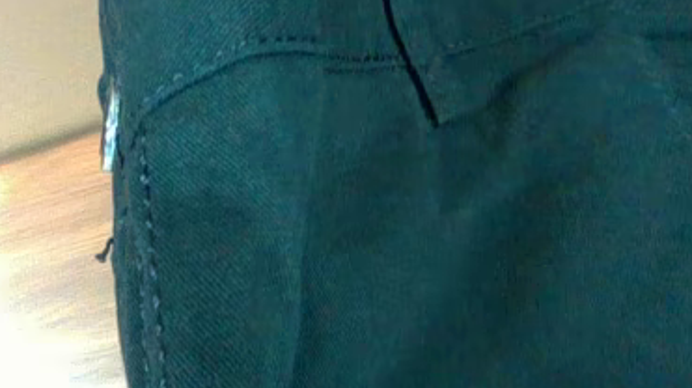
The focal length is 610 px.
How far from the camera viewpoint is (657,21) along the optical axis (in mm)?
300

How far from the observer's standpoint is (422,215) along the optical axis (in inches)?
10.05

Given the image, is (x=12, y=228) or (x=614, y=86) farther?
(x=614, y=86)

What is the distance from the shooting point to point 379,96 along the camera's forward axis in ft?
0.866

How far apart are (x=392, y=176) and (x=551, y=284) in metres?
0.076

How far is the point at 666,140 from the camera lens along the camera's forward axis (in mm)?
280

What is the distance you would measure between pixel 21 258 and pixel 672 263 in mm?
268

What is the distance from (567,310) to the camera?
0.834 ft

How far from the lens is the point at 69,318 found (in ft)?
0.761

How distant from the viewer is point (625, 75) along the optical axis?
289mm

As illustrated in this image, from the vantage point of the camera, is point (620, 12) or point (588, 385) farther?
point (620, 12)

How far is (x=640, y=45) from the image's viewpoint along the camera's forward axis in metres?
0.297

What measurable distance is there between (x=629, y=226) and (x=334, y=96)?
0.130 m

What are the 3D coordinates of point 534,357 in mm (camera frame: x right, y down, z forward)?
(72, 64, 249)

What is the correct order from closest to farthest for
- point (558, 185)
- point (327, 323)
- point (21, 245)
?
point (327, 323) < point (21, 245) < point (558, 185)

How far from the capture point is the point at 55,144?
25.7 cm

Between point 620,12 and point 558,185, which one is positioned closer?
point 558,185

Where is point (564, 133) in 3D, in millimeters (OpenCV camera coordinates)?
(90, -25, 277)

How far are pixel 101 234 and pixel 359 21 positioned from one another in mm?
142

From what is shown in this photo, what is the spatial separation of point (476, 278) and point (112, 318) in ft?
0.486

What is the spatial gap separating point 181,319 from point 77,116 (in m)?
0.197

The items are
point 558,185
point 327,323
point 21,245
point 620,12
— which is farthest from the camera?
point 620,12

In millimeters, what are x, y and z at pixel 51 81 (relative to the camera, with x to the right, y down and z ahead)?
(-131, -51, 256)
